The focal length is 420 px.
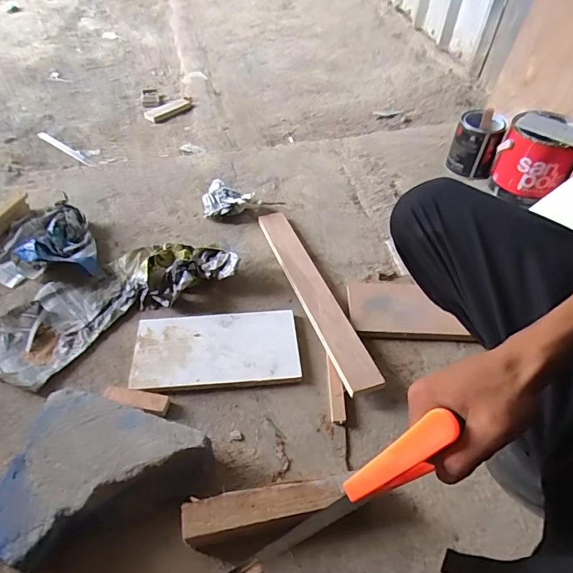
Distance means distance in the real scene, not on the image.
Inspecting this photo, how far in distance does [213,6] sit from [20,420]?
212.8 cm

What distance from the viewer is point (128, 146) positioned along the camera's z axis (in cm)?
118.7

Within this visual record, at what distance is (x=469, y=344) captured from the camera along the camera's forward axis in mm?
725

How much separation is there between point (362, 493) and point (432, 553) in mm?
311

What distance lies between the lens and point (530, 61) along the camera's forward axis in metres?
1.130

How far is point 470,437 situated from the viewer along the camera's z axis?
28.1cm

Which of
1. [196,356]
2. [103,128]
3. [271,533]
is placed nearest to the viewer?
[271,533]

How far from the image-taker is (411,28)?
6.449ft

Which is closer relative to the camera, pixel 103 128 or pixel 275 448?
pixel 275 448

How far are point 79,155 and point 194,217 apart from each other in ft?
1.572

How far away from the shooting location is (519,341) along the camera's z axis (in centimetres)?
31.7

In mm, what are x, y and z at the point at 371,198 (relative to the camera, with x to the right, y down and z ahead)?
(203, -212, 1018)

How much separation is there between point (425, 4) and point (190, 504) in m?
2.222

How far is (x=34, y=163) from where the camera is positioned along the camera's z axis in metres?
1.127

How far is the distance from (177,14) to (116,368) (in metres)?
1.956

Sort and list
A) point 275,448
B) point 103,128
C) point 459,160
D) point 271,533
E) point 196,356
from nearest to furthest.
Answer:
point 271,533 → point 275,448 → point 196,356 → point 459,160 → point 103,128

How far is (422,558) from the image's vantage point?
519 millimetres

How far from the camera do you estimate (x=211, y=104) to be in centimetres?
139.2

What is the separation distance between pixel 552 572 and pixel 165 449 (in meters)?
0.411

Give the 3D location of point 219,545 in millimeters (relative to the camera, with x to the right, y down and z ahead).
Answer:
(-84, 324, 522)

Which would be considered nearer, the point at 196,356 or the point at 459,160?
the point at 196,356

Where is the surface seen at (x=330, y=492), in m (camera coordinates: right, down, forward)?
(0.054, 0.259, 0.528)

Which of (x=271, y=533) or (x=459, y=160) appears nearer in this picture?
(x=271, y=533)
